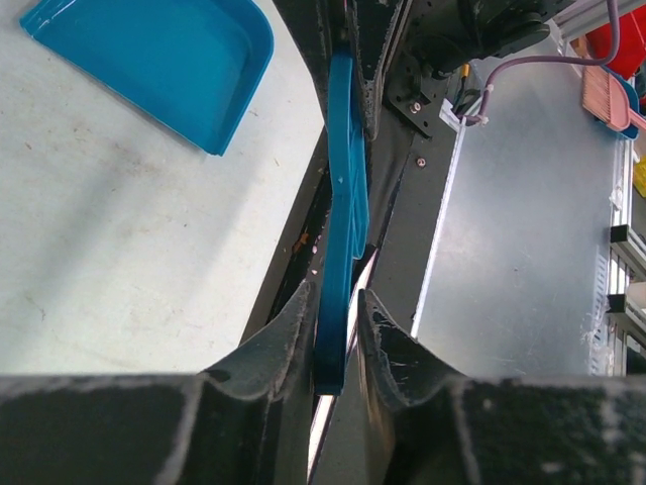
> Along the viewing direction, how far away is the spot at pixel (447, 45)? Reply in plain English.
The spot at pixel (447, 45) sits 416 millimetres from the camera.
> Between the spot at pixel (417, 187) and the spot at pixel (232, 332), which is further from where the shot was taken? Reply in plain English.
Checking the spot at pixel (232, 332) against the spot at pixel (417, 187), the farther from the camera turns out to be the spot at pixel (417, 187).
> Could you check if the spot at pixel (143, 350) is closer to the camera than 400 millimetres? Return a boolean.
True
